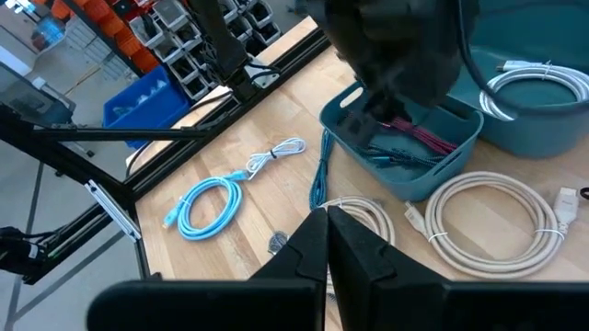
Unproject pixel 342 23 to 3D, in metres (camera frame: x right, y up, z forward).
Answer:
(0.040, 0.123, 0.253)

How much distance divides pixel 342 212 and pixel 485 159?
389 mm

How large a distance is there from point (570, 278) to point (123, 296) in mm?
409

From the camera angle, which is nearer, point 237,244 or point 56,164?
point 237,244

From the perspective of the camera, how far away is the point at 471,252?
1.134ft

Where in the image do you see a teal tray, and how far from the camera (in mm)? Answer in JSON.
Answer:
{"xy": [415, 187], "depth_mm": 368}

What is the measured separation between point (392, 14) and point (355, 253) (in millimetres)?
202

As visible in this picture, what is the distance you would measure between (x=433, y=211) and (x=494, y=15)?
13.59 inches

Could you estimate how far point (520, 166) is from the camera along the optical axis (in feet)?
1.239

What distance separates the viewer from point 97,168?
2.010ft

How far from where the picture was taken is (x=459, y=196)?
15.24 inches

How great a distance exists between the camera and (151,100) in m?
2.182

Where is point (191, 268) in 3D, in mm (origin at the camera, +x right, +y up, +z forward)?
(-178, -173, 505)

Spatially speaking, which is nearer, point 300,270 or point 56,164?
point 300,270

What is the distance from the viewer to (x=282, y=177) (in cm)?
54.0

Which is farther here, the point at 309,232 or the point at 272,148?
the point at 272,148

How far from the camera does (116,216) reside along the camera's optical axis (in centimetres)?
59.8

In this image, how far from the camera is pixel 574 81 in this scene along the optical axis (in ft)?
1.298
